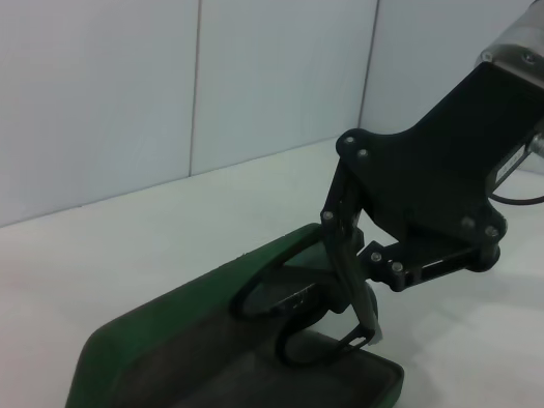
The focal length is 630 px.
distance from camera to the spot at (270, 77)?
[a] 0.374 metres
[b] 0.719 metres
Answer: b
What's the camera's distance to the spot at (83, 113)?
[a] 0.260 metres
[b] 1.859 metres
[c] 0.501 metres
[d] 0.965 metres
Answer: c
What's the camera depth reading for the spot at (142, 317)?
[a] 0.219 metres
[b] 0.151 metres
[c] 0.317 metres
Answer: a
